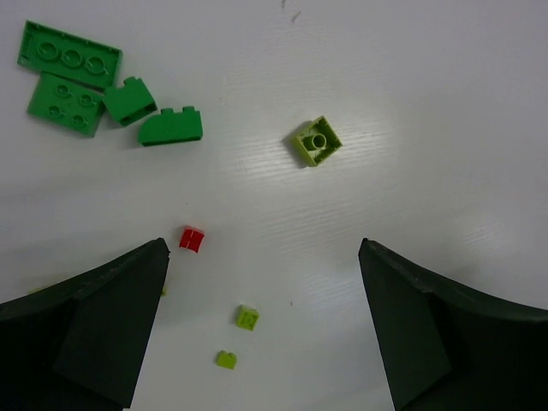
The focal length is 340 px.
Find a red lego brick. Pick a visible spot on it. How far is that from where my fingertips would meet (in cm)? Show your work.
Where the fingertips would meet: at (261, 247), depth ~ 14.9 cm
Red lego brick: at (193, 235), depth ~ 27.1 cm
Ahead = object depth - fingertip depth = 27.1 - 14.9 = 12.2 cm
Right of the fingertips ~ -6.1 cm
Down from the fingertips ~ 0.6 cm
Distance = sqrt(ahead**2 + right**2 + down**2) = sqrt(12.2**2 + (-6.1)**2 + 0.6**2) = 13.7 cm
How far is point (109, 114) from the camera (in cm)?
26.3
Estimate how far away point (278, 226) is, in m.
0.306
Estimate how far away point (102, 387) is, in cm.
9.5
